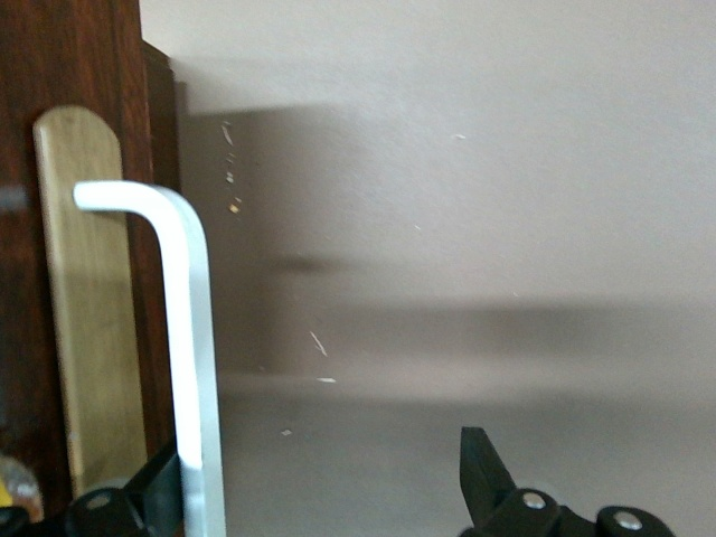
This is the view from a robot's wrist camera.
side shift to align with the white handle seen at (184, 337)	Left by 3.8 cm
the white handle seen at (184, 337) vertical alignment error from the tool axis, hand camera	Up by 4.9 cm
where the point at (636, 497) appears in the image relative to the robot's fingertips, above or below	Below
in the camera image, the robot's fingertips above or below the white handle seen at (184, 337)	Below
